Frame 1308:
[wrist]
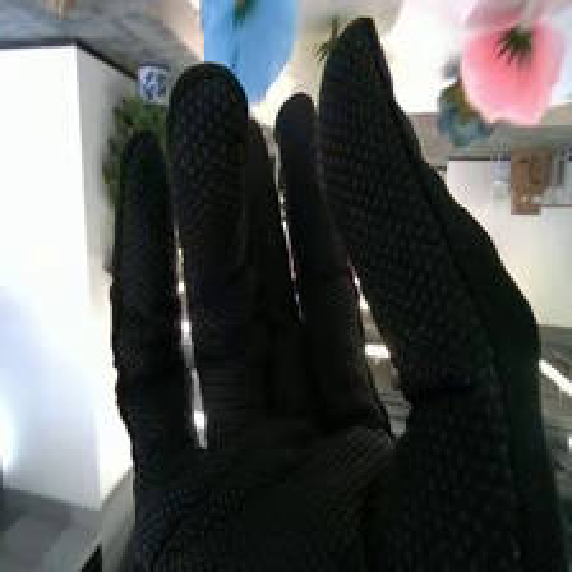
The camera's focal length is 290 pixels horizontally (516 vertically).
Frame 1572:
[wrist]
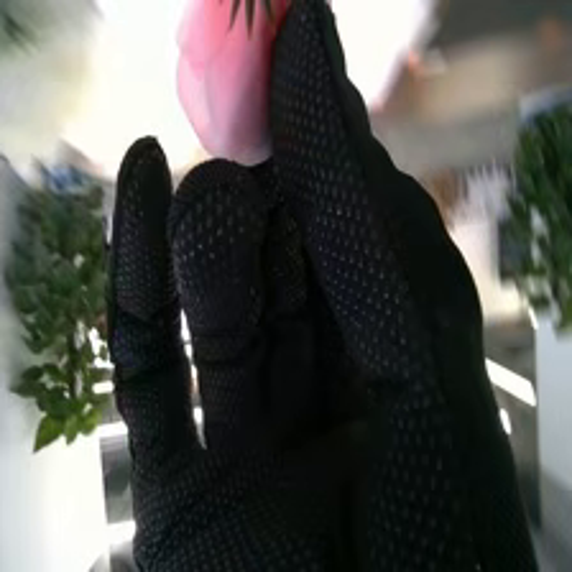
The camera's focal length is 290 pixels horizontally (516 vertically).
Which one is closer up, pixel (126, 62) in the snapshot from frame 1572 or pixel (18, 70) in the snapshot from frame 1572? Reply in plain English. Pixel (18, 70) in the snapshot from frame 1572, by the look of it.
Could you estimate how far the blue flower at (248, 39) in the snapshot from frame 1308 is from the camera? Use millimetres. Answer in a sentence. Its depth is about 118mm.
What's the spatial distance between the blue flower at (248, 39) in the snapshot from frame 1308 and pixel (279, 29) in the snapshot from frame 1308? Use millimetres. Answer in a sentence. That's roughly 15mm.
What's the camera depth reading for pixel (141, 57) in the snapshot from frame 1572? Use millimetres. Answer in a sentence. The depth is 174mm.
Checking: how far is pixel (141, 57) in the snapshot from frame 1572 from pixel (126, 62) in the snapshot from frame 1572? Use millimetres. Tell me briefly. About 9mm.
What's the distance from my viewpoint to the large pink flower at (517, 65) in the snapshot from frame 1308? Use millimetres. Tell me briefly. 152mm.
